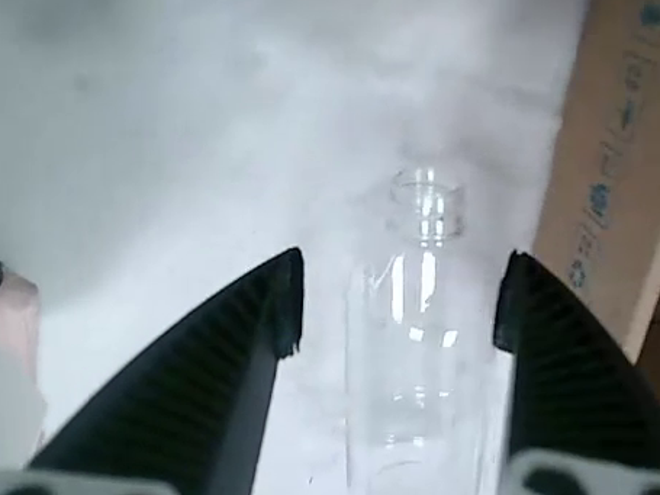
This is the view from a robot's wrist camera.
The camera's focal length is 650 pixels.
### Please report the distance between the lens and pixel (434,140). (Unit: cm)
18.2 centimeters

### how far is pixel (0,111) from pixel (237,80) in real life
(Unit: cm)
5.8 centimeters

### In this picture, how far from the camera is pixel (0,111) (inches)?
6.5 inches

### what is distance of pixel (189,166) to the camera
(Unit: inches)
6.9 inches

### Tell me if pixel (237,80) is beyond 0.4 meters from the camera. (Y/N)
N

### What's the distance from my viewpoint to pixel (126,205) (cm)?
17.9 centimeters

